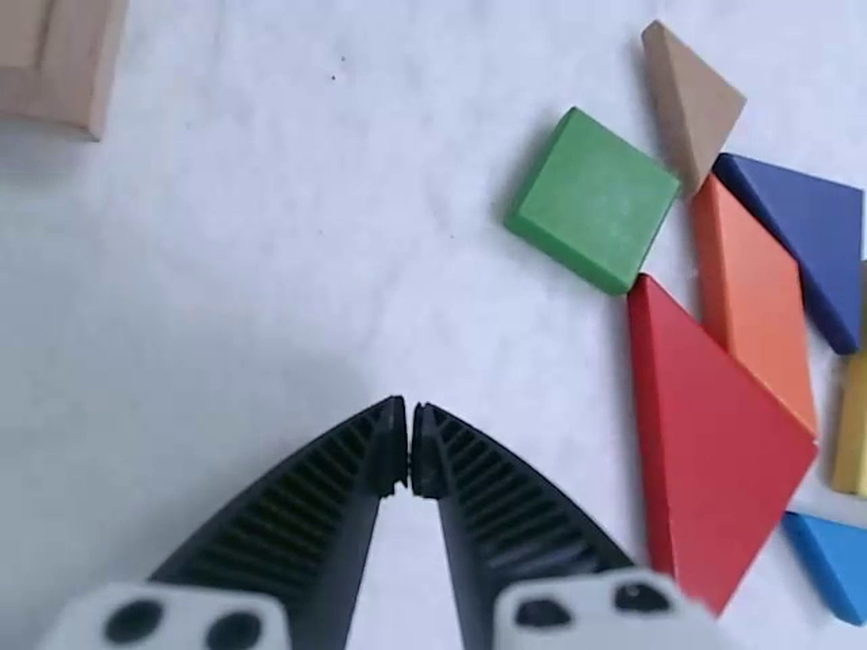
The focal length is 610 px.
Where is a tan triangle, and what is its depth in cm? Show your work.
Location: (687, 98)
Edge pixels: (656, 114), (733, 85)
Apparent size = sqrt((733 - 656)^2 + (114 - 85)^2) = 82 px
Actual size: about 2.2 cm
Distance from the camera = focal length * actual size / apparent size = 610 * 2.2 / 82 = 16.4 cm
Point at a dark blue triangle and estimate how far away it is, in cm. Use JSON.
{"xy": [802, 222], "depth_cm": 17.1}
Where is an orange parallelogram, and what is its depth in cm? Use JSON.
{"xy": [753, 306], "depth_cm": 16.2}
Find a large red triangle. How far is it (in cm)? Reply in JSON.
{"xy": [711, 434], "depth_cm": 15.3}
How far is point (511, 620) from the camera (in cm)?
7.0
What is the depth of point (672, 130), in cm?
16.5
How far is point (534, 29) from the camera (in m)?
0.159
